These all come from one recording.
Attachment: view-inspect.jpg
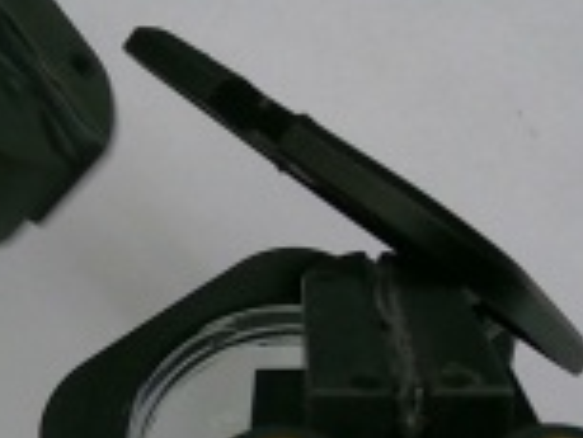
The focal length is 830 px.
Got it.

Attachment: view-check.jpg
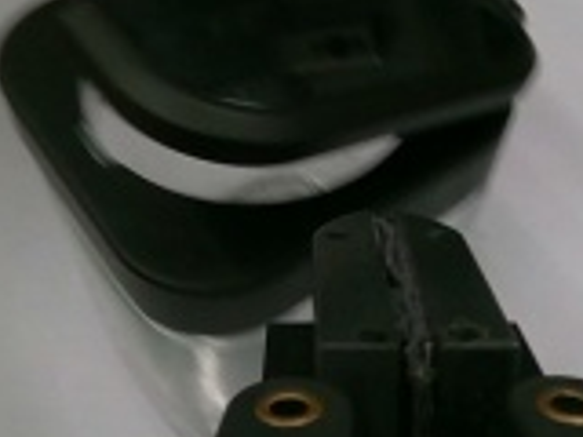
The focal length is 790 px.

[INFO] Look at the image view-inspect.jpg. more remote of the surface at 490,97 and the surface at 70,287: surface at 490,97
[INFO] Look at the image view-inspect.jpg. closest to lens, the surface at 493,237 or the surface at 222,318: surface at 222,318
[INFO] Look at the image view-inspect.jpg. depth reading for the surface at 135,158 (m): 0.330
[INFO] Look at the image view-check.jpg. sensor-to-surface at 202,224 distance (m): 0.120
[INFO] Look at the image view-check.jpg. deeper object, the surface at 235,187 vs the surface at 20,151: surface at 20,151
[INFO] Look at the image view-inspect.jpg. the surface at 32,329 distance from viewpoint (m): 0.269
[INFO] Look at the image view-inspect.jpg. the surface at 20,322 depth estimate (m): 0.271
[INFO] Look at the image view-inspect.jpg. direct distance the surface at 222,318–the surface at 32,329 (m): 0.122
